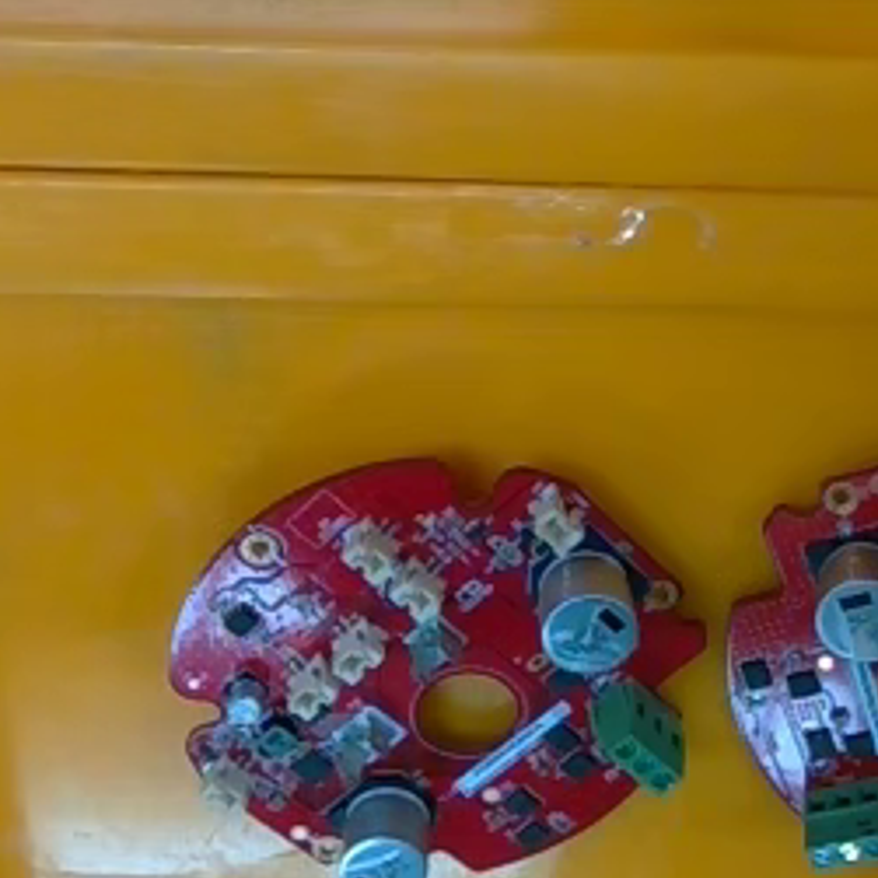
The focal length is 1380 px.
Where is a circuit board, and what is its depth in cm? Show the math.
Pixel: (421, 673)
Edges: (190, 748), (677, 585)
Apparent size = √((677 - 190)² + (748 - 585)²) = 514 px
Physical size ≈ 9.6 cm
Distance from the camera = focal length × physical size / apparent size = 1380 × 9.6 / 514 = 25.8 cm
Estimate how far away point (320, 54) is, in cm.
15.6
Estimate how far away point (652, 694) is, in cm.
25.6
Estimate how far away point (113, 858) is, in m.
0.276
